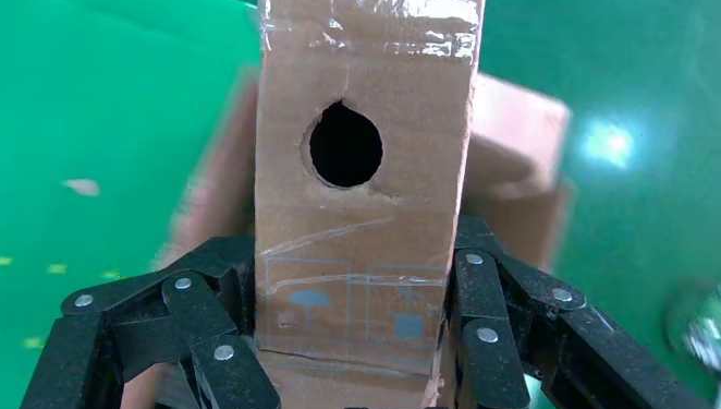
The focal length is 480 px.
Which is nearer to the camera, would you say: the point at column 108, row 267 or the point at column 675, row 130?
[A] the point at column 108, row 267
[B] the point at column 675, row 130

A

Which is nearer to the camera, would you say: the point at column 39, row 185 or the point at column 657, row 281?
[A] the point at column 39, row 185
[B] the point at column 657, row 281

A

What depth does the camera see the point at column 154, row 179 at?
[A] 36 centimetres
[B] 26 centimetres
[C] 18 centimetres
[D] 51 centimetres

D

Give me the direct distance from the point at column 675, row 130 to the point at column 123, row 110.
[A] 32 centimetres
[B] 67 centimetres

B

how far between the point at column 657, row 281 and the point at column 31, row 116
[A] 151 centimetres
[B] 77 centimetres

B

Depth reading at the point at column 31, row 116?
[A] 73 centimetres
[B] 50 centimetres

B

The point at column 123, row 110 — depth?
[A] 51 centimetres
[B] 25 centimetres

A

